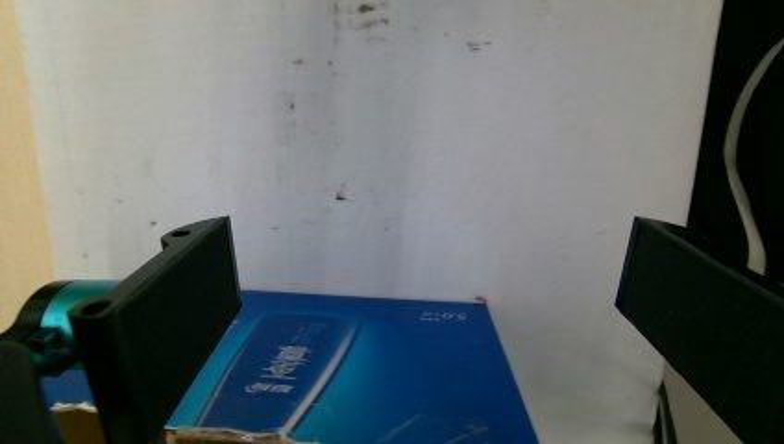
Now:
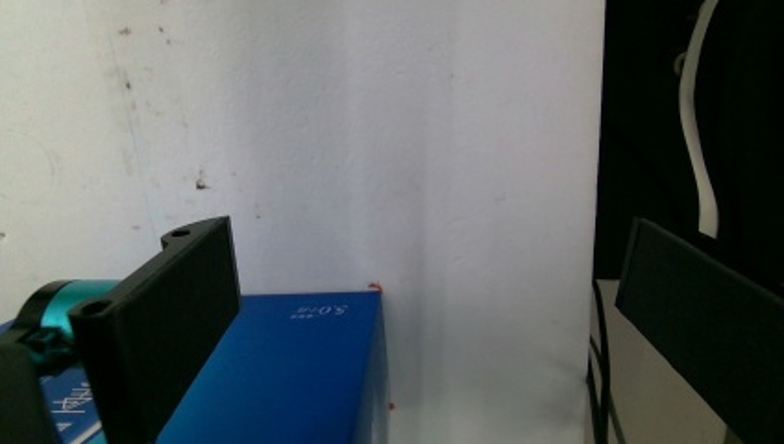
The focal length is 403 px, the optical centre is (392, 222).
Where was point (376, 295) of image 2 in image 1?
[483, 306]
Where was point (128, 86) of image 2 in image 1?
[292, 106]
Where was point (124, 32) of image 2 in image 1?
[298, 62]
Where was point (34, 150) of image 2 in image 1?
[198, 154]
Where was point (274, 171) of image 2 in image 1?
[408, 190]
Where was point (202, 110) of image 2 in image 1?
[353, 133]
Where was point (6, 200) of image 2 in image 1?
[164, 195]
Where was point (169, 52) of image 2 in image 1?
[333, 82]
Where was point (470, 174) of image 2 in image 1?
[578, 209]
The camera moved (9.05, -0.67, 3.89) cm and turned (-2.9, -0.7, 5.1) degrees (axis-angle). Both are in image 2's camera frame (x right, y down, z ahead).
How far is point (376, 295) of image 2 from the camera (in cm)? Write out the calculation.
Match in image 1: (483, 306)
Lens distortion: small
Corrected for the turn = (483, 306) rotated by (2.9, 0.7, -5.1) degrees = (494, 277)
Parallax in x = 494 - 376 = 118 px
Pixels from centre = 494 - 392 = 102 px
Depth = (focal length × move right - pixels from centre × move ahead) / parallax = (403 × 9.05 - 102 × 3.89) / 118 = (3647.15 - 396.78) / 118 = 3250.37 / 118 = 27.5 cm
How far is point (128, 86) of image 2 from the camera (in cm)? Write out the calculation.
Match in image 1: (292, 106)
Lens distortion: small
Corrected for the turn = (292, 106) rotated by (2.9, 0.7, -5.1) degrees = (285, 93)
Parallax in x = 285 - 128 = 157 px
Pixels from centre = 285 - 392 = -107 px
Depth = (focal length × move right - pixels from centre × move ahead) / parallax = (403 × 9.05 - (-107) × 3.89) / 157 = (3647.15 - (-416.23)) / 157 = 4063.38 / 157 = 25.9 cm
